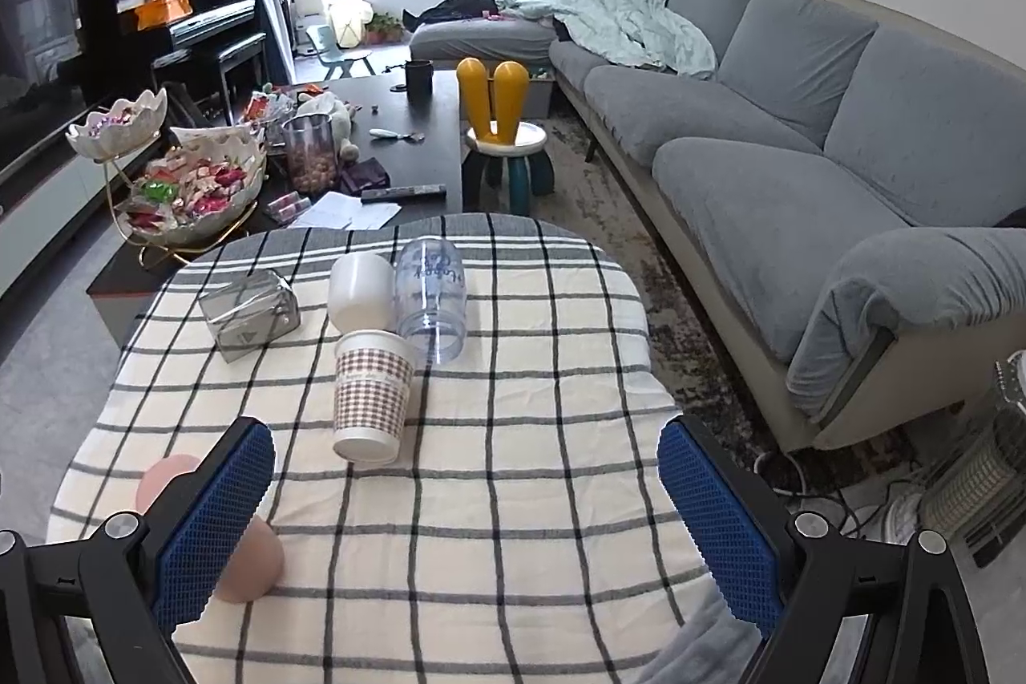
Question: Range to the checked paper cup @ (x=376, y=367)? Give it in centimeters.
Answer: 37.5 cm

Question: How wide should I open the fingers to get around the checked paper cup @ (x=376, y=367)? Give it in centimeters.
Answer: 5.7 cm

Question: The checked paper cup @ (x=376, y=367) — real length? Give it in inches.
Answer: 4.2 in

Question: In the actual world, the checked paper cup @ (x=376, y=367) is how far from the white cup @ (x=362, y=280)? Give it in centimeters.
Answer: 11.8 cm

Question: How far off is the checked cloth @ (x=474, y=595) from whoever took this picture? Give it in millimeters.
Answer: 285 mm

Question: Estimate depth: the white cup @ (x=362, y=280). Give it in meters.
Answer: 0.467 m

